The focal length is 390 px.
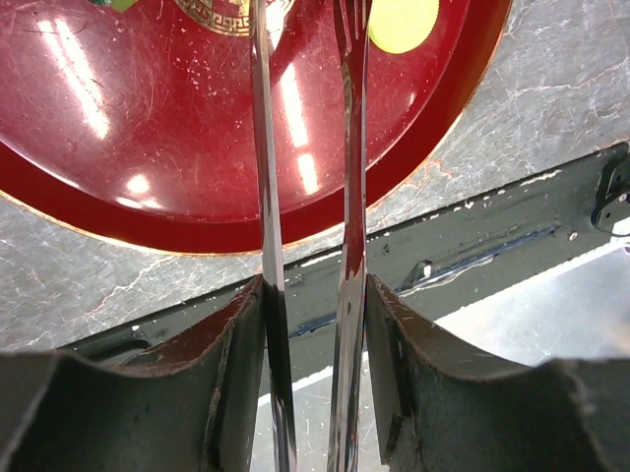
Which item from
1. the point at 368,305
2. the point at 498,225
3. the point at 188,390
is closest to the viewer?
the point at 188,390

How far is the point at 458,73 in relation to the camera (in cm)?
23.6

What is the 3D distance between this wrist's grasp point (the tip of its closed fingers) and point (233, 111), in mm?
118

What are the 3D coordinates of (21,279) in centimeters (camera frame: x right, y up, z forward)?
(-17.0, -2.4, 21.7)

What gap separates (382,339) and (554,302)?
1.344 feet

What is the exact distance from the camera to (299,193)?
24.9cm

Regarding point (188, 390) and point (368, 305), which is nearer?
point (188, 390)

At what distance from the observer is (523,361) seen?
46.4 centimetres

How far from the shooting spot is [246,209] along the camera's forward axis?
24.2 centimetres

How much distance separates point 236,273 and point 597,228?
1.068 ft

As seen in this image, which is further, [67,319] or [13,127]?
[67,319]

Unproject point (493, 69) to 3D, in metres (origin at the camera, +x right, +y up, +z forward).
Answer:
(0.118, 0.114, 0.260)

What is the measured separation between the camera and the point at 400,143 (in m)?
0.254

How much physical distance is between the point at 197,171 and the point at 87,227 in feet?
0.209

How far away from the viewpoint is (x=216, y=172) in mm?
224

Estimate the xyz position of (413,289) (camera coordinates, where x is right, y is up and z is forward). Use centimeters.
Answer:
(8.0, -4.5, 33.1)

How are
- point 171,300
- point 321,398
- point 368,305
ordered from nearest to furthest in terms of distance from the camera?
point 368,305 → point 171,300 → point 321,398

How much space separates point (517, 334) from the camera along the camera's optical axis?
0.430 m

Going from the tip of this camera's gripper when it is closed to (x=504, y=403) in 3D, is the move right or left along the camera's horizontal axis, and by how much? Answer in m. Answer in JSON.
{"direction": "right", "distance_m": 0.022}

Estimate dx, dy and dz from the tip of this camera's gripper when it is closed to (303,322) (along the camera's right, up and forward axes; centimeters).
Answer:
(-1.2, -4.8, 15.7)

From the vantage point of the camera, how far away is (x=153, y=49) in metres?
0.184

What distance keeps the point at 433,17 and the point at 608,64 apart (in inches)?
6.94

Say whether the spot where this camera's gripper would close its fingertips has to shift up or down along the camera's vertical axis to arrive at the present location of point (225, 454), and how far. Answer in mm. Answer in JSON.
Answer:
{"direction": "down", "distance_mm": 25}

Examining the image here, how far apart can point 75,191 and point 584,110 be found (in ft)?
1.203

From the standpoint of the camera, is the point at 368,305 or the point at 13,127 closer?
the point at 368,305

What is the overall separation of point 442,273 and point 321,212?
14.5 cm

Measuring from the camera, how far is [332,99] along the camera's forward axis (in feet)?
0.747
